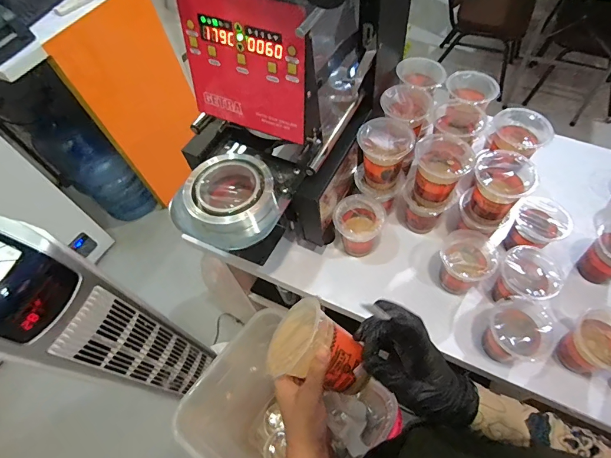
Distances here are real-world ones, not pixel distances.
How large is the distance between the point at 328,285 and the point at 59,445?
4.676 ft

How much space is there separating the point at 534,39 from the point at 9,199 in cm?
246.8

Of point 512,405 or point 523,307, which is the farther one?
point 523,307

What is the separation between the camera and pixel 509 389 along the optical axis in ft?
1.838

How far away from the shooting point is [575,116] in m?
1.845

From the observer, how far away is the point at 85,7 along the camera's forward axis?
1.287m

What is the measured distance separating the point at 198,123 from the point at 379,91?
302 millimetres

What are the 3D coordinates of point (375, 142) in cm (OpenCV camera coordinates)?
(11.2, -13.6, 56.4)

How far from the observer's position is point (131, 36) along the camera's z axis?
233.6 cm

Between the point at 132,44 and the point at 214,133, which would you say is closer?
the point at 214,133

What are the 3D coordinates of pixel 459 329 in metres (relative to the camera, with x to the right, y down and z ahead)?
(0.264, 0.171, 0.591)

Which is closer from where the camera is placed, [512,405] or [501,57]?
[512,405]

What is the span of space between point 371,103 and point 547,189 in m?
0.411

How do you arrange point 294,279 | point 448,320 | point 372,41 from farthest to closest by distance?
point 294,279 > point 448,320 > point 372,41

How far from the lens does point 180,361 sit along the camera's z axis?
923 millimetres

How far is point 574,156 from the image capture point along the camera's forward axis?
723 mm

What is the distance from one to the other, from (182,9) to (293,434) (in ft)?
1.680

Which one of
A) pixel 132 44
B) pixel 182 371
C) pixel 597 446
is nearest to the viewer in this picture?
pixel 597 446

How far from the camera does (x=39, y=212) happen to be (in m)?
1.448

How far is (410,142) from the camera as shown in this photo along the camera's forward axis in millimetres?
564

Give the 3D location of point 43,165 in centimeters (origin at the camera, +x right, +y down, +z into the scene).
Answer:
(-126.7, -30.9, 189.9)

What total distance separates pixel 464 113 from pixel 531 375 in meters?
0.447

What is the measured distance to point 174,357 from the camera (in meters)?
0.882
